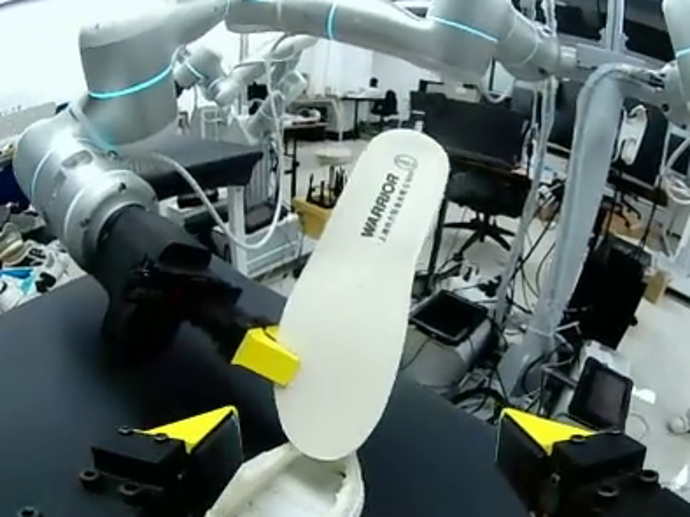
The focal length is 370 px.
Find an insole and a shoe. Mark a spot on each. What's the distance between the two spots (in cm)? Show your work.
Insole: pixel (345, 311), depth ≈ 24.0 cm
Shoe: pixel (288, 507), depth ≈ 24.8 cm
Offset across the image ≈ 16.5 cm
Depth offset = 24.8 - 24.0 = 0.8 cm
Straight-line distance = √(offset across the image² + depth offset²) = √(16.5² + 0.8²) = 16.5 cm
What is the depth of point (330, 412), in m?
0.227
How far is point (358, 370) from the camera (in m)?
0.230
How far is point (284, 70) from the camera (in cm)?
145.9
